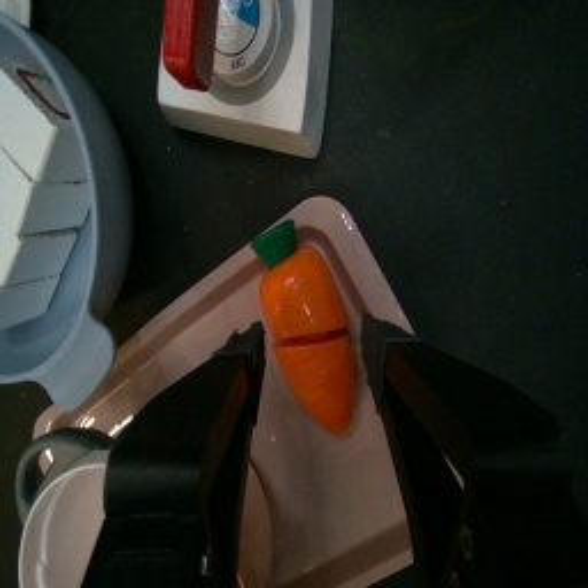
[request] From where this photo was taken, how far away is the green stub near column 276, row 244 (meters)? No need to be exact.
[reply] 0.16 m
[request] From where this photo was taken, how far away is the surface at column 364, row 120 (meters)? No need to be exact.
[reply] 0.18 m
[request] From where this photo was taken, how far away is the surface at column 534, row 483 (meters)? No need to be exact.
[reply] 0.06 m
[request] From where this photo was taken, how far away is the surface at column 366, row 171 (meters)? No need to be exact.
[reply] 0.18 m
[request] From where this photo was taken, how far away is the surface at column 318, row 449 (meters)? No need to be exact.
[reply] 0.19 m
